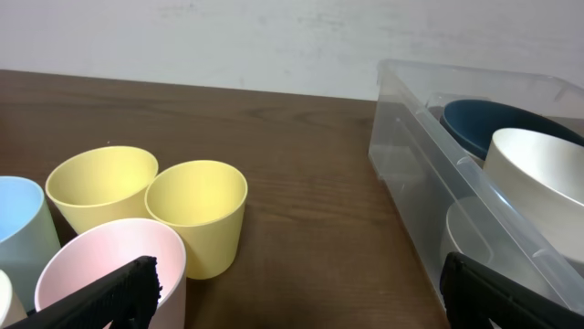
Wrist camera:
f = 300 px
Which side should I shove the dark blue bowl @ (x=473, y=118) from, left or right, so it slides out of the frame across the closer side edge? left
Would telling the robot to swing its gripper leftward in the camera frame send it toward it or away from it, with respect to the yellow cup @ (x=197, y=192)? toward it
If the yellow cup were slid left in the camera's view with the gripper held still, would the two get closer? no
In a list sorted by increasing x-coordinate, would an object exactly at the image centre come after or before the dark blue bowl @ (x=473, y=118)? before
